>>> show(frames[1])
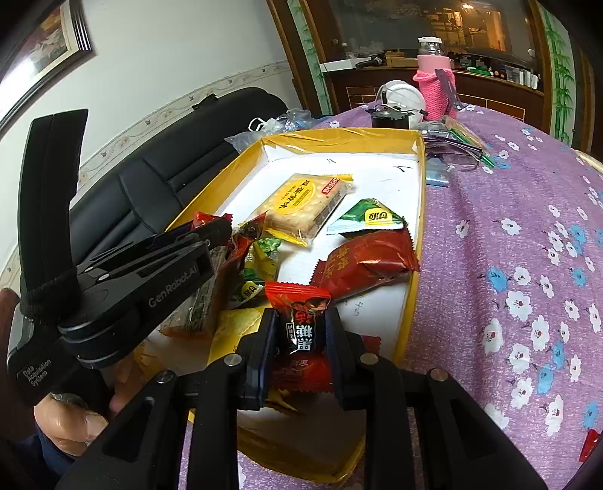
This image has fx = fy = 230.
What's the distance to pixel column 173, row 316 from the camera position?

16.7 cm.

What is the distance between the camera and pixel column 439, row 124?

24.6 cm.

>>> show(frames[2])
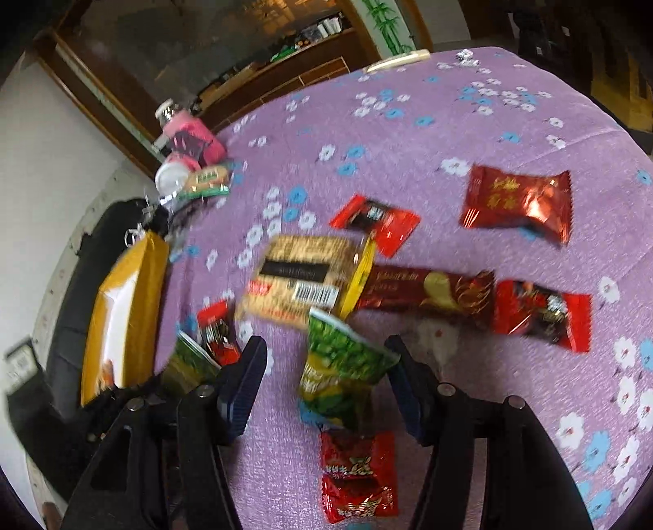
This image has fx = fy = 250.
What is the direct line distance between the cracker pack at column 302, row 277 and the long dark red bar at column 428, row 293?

8.1 cm.

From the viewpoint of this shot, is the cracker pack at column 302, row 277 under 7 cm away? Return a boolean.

False

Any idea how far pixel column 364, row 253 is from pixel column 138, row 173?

200.1 cm.

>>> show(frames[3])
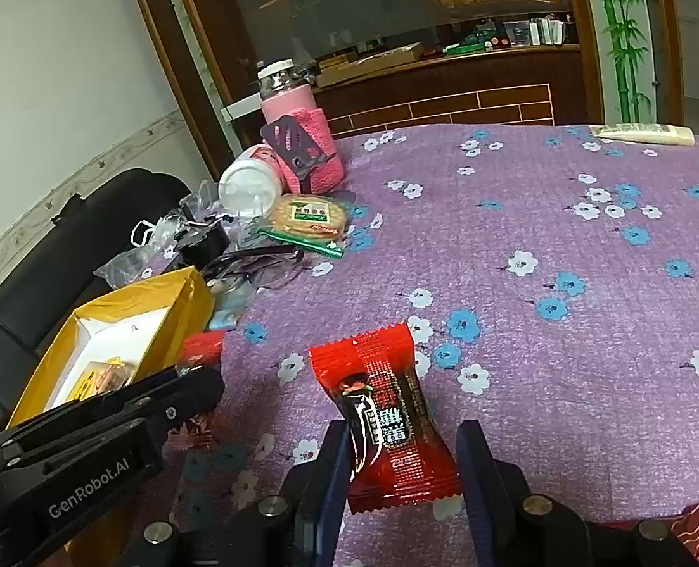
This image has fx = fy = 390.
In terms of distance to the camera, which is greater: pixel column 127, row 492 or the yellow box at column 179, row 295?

The yellow box at column 179, row 295.

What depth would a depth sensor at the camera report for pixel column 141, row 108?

150.1 cm.

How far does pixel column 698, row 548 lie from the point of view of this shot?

7.7 cm.

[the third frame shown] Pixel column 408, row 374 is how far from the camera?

12.7 cm.

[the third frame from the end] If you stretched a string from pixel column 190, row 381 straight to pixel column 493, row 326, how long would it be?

15.6 cm.

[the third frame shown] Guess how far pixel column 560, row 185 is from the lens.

33.2 cm.

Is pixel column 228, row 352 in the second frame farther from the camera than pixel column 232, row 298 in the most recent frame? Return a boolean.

False

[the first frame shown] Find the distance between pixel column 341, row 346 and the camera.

8.3 cm.

